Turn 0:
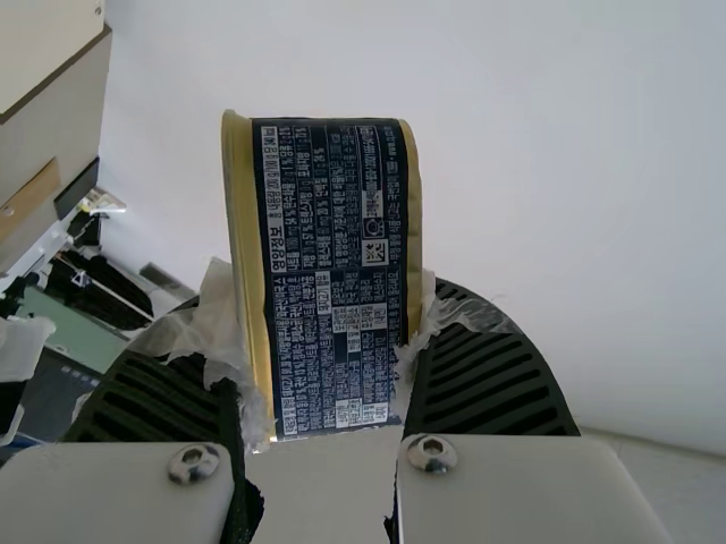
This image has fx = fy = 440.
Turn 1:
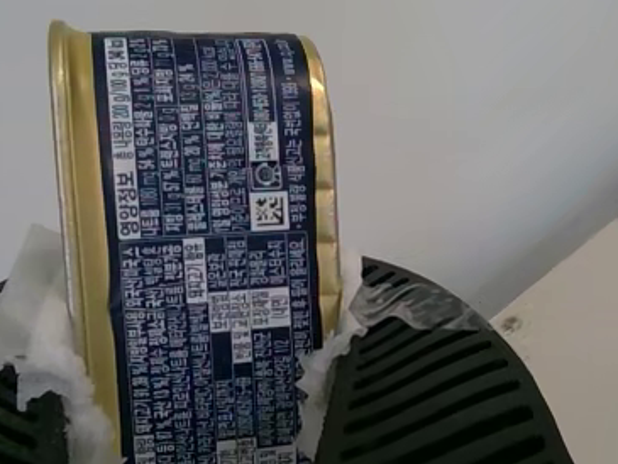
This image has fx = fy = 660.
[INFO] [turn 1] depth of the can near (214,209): 0.104 m
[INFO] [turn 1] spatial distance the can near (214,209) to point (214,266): 0.009 m
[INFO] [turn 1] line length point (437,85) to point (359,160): 0.087 m
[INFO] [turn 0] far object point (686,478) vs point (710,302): Point (686,478)
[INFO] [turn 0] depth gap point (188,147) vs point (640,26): 0.646 m
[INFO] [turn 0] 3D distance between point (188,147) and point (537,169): 0.855 m
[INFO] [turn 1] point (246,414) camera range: 0.107 m
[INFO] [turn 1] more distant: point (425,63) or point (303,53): Point (425,63)
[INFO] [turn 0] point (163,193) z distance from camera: 1.410 m
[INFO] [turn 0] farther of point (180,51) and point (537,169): Point (180,51)
